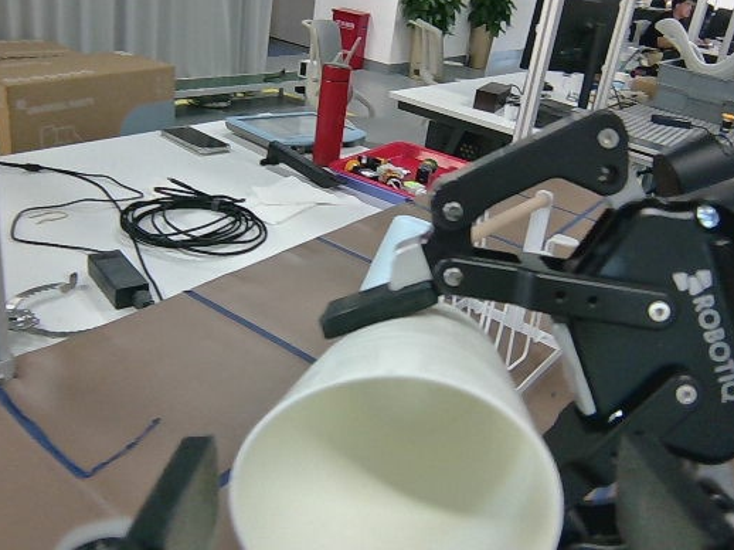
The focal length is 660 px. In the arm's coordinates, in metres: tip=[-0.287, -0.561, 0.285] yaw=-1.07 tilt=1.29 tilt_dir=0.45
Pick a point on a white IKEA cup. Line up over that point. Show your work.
White IKEA cup: at (403, 444)
Going straight down, the gripper lands at: (424, 447)
Gap right in the image ≈ 0.000 m
Gap up in the image ≈ 0.029 m
Image right, in the arm's axes = (cos(yaw), sin(yaw)) = (cos(-1.07), sin(-1.07)) = (0.480, -0.877)
Image up, in the arm's axes = (-sin(yaw), cos(yaw)) = (0.877, 0.480)
Move = gap right * image right + gap up * image up = 0.000 * (0.480, -0.877) + 0.029 * (0.877, 0.480) = (0.025, 0.014) m
Target = tip + move = (-0.287, -0.561) + (0.025, 0.014) = (-0.262, -0.547) m
Distance to move = sqrt(0.025^2 + 0.014^2) = 0.029 m
Lined up to begin with (within 0.02 m)? 0.029 >= 0.02, so no
